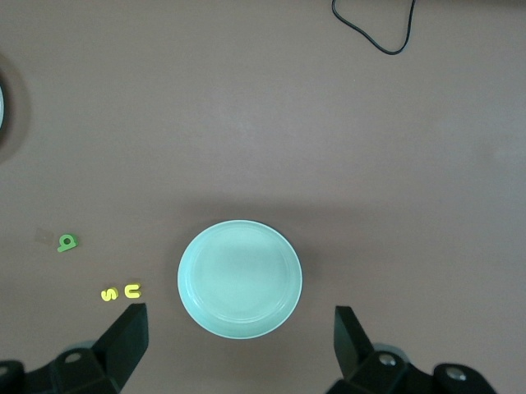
Must the end effector translate rightward to align with the blue plate @ (240, 270)? Write 1 for yes and 0 for no.
0

What is the depth gap between the gripper fingertips and the blue plate @ (240, 270), along the approach direction only?
approximately 355 millimeters

